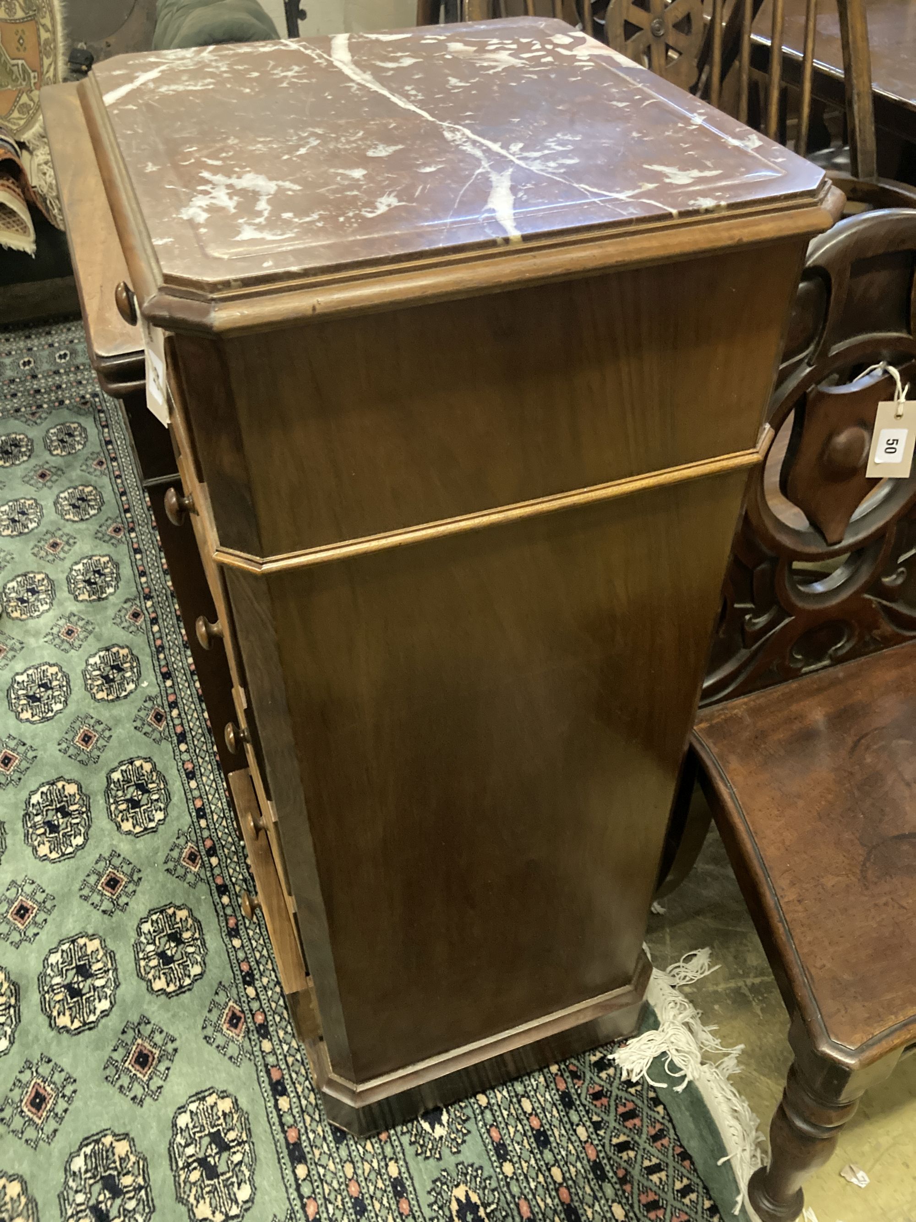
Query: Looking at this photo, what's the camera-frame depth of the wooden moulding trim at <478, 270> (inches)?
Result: 27.7
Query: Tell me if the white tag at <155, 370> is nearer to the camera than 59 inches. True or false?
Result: true
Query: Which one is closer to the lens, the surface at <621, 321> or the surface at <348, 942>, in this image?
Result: surface at <621, 321>
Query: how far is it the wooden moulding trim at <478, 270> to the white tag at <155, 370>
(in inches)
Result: 11.4
